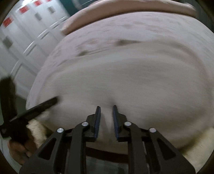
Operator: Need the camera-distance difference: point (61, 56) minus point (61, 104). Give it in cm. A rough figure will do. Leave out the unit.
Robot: 23
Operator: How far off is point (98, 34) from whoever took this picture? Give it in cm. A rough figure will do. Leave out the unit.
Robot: 37
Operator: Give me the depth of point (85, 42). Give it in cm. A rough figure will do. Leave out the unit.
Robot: 37
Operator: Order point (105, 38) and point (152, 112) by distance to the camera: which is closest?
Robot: point (152, 112)
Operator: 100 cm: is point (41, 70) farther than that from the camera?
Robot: No
